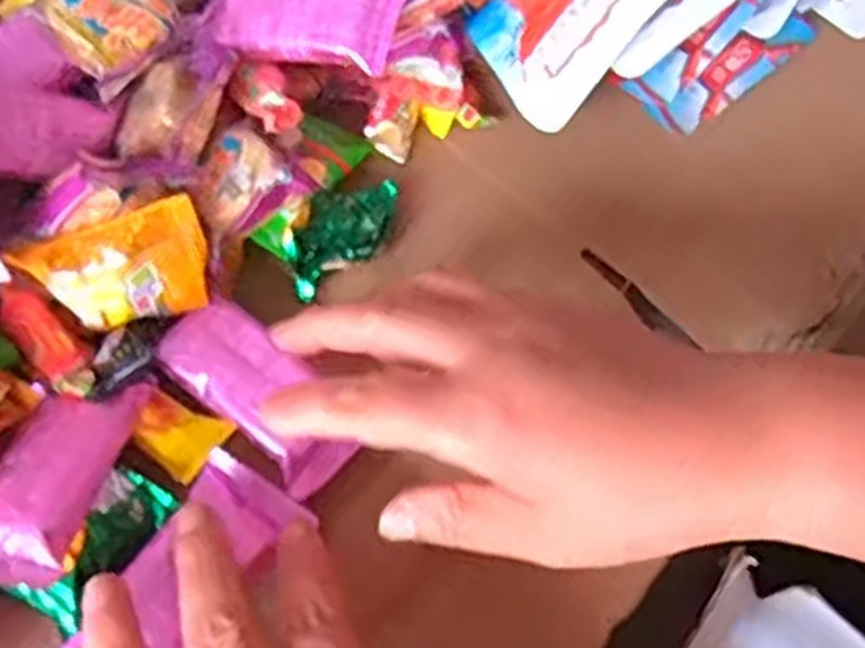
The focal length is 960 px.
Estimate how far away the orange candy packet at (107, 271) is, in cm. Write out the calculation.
Opposite edges: (9, 266), (194, 207)
Actual span ≈ 7.1 cm
Span in the image = √((194 − 9)² + (266 − 207)²) = 194 px
Distance from the camera = focal length × actual span ÷ span in the image = 960 × 7.1 ÷ 194 = 35.1 cm
